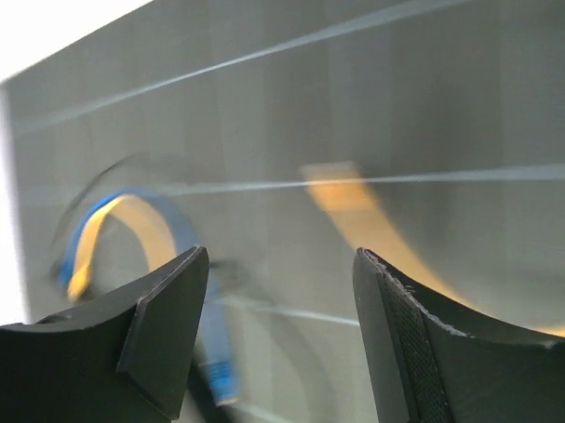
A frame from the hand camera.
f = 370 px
The spot at (220, 417) lies at roughly fourteen inches from the camera.
The spot at (78, 39) lies at roughly eighteen inches from the camera.
The spot at (204, 31) lies at roughly thirteen inches from the camera.
